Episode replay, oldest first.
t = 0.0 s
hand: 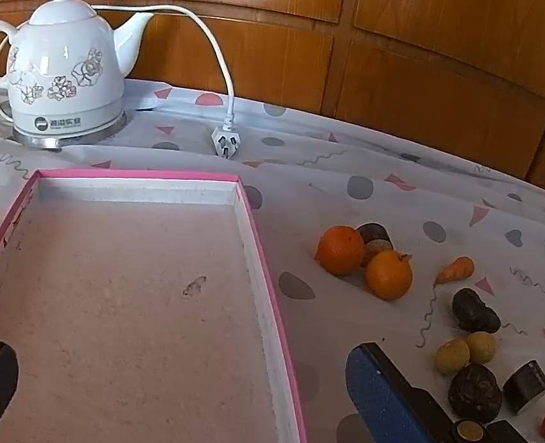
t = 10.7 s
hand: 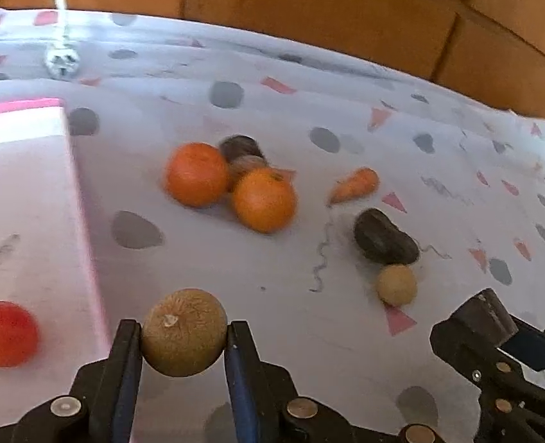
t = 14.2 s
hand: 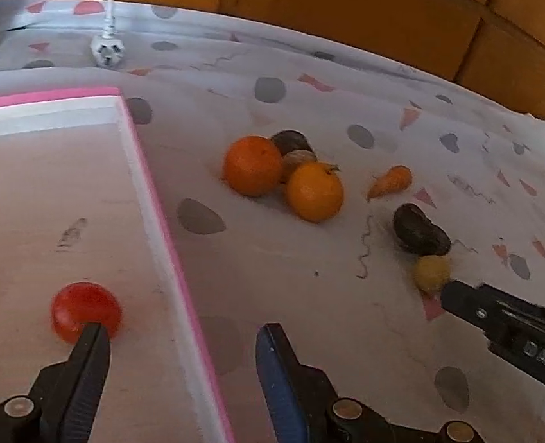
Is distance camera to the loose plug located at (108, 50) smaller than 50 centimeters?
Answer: Yep
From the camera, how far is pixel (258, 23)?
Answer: 44.9 centimeters
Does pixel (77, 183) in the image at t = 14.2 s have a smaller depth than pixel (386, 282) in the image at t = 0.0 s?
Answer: Yep
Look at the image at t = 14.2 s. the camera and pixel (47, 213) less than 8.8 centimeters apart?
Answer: Nope
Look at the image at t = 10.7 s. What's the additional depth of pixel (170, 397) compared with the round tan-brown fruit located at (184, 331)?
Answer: 4.8 centimeters
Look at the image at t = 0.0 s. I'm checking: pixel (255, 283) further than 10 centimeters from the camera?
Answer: Yep
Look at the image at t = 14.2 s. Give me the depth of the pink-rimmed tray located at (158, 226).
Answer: 18.5 centimeters
